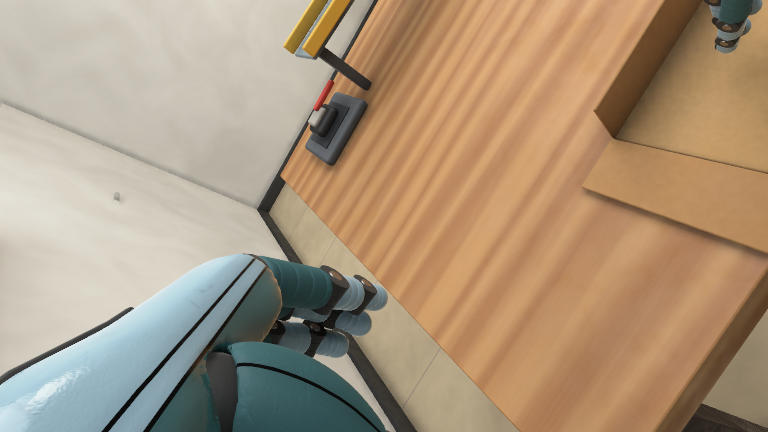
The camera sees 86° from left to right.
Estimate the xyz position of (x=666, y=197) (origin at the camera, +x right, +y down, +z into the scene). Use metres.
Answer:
(0.211, -0.014, 0.309)

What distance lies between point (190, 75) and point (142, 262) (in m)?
1.565

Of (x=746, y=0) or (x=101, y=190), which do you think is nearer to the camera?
(x=746, y=0)

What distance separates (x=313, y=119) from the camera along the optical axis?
0.750 m

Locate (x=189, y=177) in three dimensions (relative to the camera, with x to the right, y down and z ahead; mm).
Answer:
(-1327, -263, 2822)

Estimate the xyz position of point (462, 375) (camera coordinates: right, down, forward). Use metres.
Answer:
(0.261, 0.530, 1.375)

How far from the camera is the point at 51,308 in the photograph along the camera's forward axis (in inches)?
41.36

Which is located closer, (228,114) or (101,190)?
(101,190)

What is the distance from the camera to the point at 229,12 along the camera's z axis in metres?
2.583

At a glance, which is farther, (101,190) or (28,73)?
(28,73)

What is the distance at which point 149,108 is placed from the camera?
2568 mm

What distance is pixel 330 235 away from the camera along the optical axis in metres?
2.343

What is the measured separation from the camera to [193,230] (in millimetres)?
2053

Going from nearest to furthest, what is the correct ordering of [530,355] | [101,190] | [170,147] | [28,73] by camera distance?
[530,355]
[101,190]
[28,73]
[170,147]

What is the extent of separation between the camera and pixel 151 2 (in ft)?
7.822

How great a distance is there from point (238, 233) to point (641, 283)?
7.613 ft

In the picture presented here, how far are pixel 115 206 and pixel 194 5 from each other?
1395 mm

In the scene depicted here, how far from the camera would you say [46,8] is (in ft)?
7.176

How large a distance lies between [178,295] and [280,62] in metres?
3.017

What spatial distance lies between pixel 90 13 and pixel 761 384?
3.145m

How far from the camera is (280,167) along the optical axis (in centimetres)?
309.2

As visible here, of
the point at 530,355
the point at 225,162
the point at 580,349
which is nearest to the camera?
the point at 580,349

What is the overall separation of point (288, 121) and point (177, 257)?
1.571m
